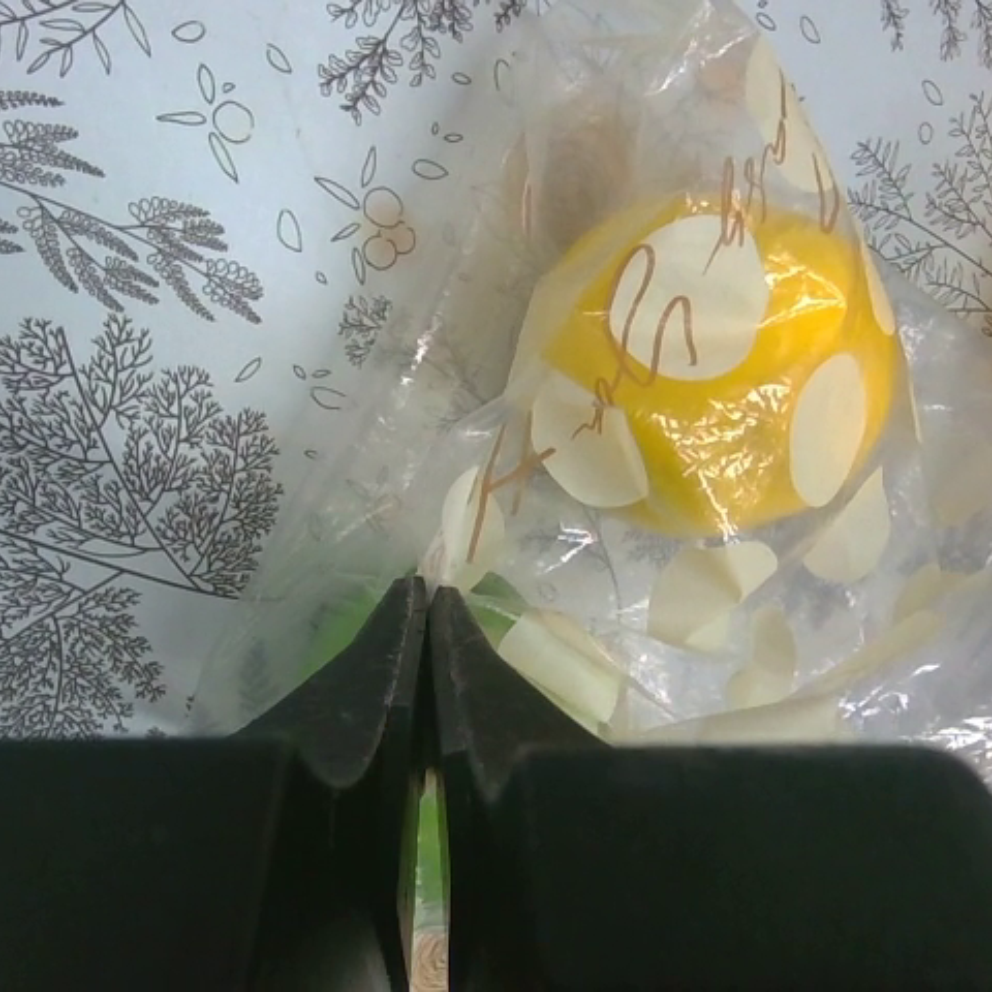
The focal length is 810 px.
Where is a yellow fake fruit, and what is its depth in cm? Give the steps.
Position in the image: (709, 362)
Edge pixels: (669, 532), (742, 223)
Span in the image = sqrt((742 - 669)^2 + (532 - 223)^2) = 318 px
Real span: about 5.6 cm
Depth = focal length * real span / span in the image = 810 * 5.6 / 318 = 14.3 cm
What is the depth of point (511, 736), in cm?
8.0
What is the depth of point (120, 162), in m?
0.160
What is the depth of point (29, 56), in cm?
14.9
